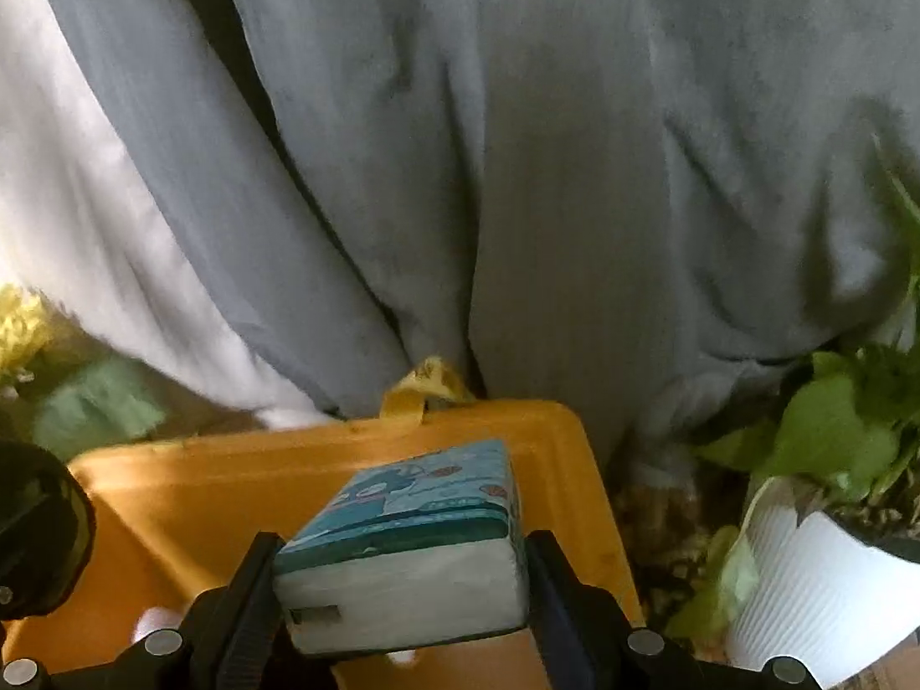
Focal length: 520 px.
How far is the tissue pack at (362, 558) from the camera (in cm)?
10.6
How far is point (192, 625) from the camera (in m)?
0.08
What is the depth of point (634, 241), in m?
0.21
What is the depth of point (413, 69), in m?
0.21
